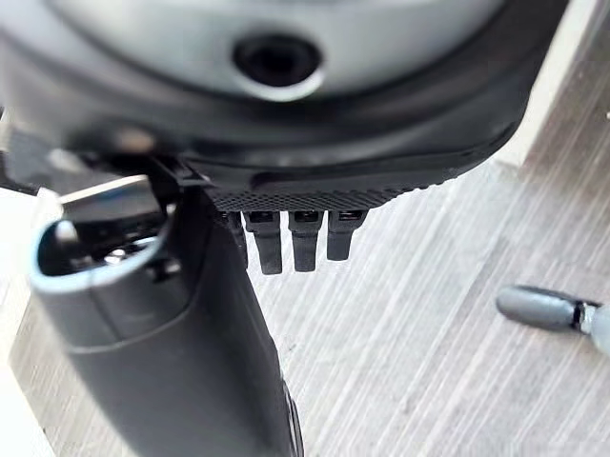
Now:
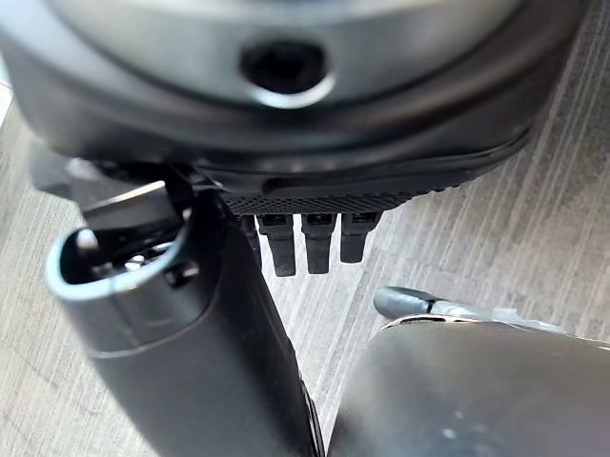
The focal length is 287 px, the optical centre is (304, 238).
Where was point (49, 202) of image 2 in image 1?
hidden
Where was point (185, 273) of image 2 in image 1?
moved
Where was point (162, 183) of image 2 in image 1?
moved
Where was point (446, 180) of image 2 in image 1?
on the gripper
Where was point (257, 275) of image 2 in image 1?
on the gripper
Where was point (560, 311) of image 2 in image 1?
out of view
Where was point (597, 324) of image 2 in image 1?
out of view
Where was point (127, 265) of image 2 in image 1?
moved
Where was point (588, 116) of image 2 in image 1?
out of view
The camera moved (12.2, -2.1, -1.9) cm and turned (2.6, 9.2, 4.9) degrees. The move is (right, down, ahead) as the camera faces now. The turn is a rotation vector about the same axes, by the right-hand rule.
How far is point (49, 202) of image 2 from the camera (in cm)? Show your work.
In image 1: hidden, so can't triangulate
Depth ~ 93.7 cm
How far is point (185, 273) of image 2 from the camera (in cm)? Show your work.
In image 1: it moved, so can't triangulate
Depth ~ 5.5 cm
